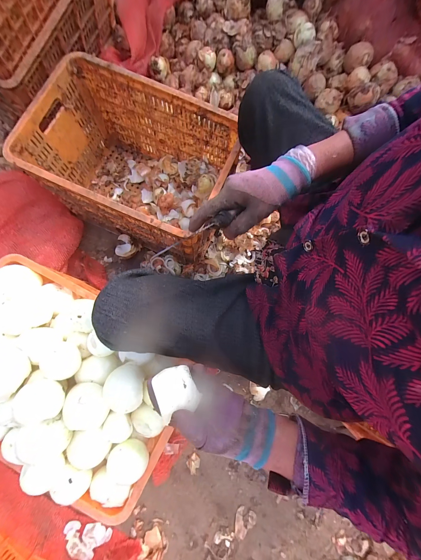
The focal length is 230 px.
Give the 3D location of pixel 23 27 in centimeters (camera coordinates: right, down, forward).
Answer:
(-41.9, -56.6, 53.2)

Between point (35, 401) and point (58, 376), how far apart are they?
45 mm

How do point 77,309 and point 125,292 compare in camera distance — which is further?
point 77,309

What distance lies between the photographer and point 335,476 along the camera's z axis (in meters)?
0.256

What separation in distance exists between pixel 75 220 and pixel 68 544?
0.971 metres

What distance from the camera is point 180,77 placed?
31.38 inches

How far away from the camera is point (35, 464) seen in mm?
369

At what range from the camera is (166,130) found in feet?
2.309

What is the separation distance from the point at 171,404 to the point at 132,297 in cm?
16.3

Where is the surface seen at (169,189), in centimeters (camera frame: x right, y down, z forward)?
(-13.8, -30.3, 78.6)

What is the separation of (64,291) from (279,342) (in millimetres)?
479

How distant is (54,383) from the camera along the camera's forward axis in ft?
1.299

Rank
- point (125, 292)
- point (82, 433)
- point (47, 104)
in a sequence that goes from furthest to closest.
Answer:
point (47, 104) → point (82, 433) → point (125, 292)

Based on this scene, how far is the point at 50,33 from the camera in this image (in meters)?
0.592

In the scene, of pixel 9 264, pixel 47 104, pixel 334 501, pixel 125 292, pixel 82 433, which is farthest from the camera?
pixel 47 104

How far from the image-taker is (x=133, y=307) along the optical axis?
0.335 m

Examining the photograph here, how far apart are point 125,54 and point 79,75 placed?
262 mm

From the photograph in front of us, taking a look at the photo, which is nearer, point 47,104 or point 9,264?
point 9,264

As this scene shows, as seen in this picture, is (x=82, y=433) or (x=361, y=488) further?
(x=82, y=433)

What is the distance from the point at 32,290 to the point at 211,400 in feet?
1.507

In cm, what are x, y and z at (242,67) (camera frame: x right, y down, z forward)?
(10.7, -69.8, 77.8)

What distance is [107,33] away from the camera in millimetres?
737

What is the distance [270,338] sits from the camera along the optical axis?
35.5cm
